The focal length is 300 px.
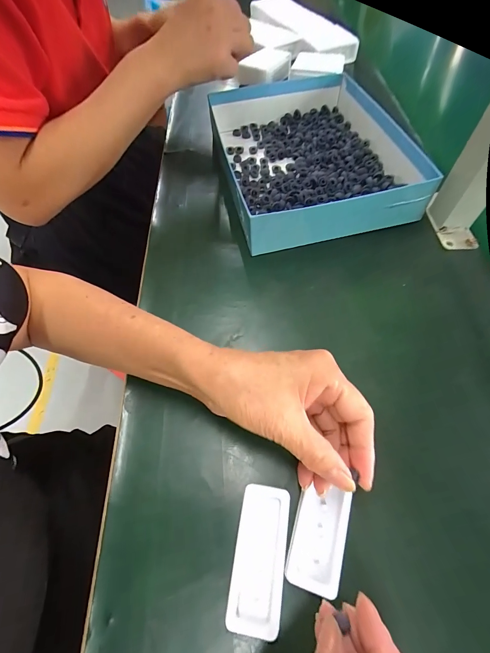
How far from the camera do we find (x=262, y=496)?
9.30 inches

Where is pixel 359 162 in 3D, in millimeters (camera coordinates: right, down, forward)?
(160, -229, 424)

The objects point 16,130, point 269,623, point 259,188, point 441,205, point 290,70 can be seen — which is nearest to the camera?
point 269,623

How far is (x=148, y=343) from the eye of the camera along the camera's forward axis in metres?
0.24

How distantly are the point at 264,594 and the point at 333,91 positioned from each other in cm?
64.2

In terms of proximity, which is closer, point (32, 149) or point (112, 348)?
point (112, 348)

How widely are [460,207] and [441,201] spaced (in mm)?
24

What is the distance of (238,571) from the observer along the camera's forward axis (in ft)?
0.71

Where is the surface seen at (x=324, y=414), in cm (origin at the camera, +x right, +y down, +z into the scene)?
(6.0, 6.7, 23.0)

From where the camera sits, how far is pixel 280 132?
0.49 metres

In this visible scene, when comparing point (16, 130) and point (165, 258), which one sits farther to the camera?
point (165, 258)

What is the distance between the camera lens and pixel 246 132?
19.72 inches

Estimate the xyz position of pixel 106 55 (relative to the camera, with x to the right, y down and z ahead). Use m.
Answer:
(-0.211, -0.412, 0.462)

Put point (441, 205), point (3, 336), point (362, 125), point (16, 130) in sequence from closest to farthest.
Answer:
1. point (3, 336)
2. point (16, 130)
3. point (441, 205)
4. point (362, 125)

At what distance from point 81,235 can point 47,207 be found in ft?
0.48

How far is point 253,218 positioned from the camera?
0.32m

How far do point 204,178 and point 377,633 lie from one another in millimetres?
520

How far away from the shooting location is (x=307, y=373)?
0.20 m

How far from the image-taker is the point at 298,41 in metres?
0.61

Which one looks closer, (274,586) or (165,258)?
(274,586)

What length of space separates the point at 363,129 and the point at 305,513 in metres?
0.52

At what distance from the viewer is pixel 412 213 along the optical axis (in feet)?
1.19

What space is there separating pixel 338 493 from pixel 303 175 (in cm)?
39.0
